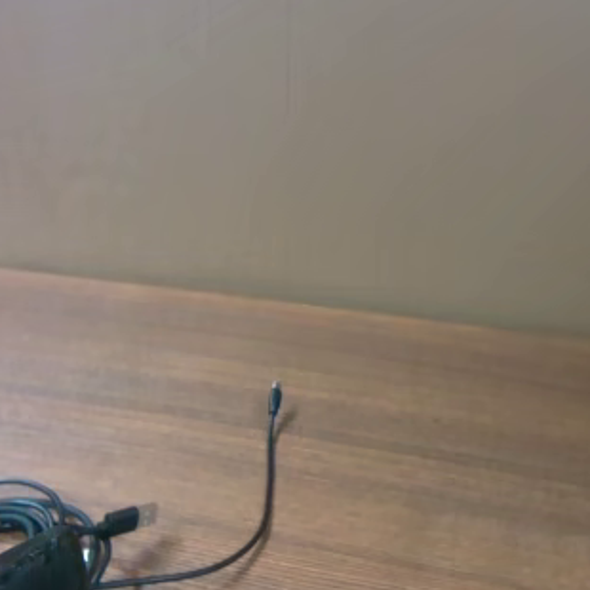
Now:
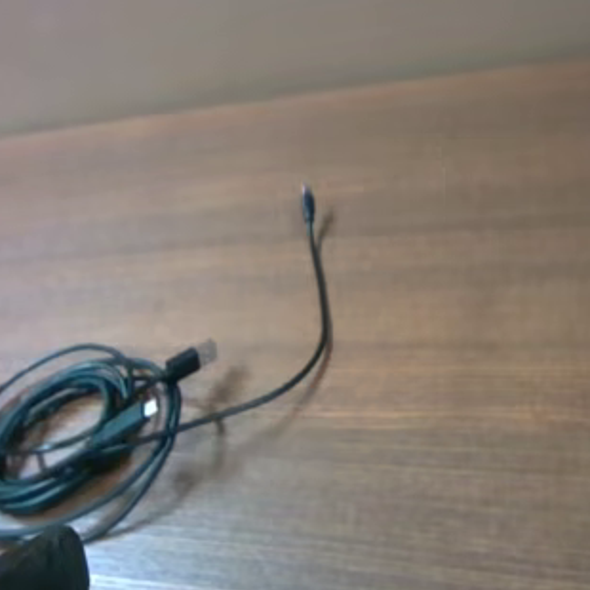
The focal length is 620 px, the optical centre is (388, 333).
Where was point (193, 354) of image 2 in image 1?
[133, 513]
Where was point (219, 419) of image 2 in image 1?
[139, 586]
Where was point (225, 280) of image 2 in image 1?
[178, 449]
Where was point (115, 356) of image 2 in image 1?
[50, 499]
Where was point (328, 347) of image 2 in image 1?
[265, 535]
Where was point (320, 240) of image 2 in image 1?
[278, 433]
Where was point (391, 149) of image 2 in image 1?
[357, 367]
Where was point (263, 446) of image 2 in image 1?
out of view
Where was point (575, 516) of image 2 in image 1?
out of view
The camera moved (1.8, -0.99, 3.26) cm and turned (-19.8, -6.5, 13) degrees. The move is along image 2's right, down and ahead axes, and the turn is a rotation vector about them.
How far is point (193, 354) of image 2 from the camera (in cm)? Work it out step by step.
Match in image 1: (133, 513)
Lens distortion: small
Corrected for the turn = (133, 513) rotated by (19.8, 6.5, -13) degrees = (242, 333)
Shift in x = 242 - 193 = 49 px
Pixels from centre = 242 - 388 = -146 px
Depth = (focal length · move right - pixels from centre · move ahead) / shift = (620 · 1.8 - (-146) · 3.26) / 49 = (1116 - (-475.96)) / 49 = 1591.96 / 49 = 32.5 cm
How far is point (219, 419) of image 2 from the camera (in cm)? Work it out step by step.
Match in image 1: (139, 586)
Lens distortion: small
Corrected for the turn = (139, 586) rotated by (19.8, 6.5, -13) degrees = (267, 392)
Shift in x = 267 - 219 = 48 px
Pixels from centre = 267 - 388 = -121 px
Depth = (focal length · move right - pixels from centre · move ahead) / shift = (620 · 1.8 - (-121) · 3.26) / 48 = (1116 - (-394.46)) / 48 = 1510.46 / 48 = 31.5 cm
